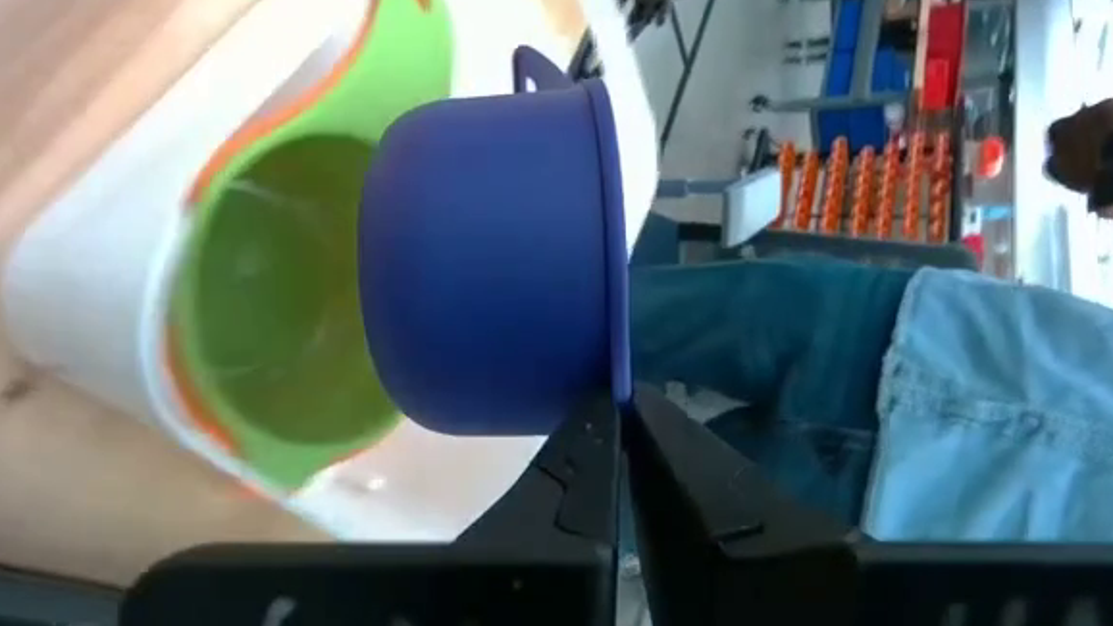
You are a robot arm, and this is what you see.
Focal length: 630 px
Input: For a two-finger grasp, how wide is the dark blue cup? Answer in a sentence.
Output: To fit around the dark blue cup, the fingers should spread 4.8 cm.
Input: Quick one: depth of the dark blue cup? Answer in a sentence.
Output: The dark blue cup appears at a camera distance of 10.7 cm.
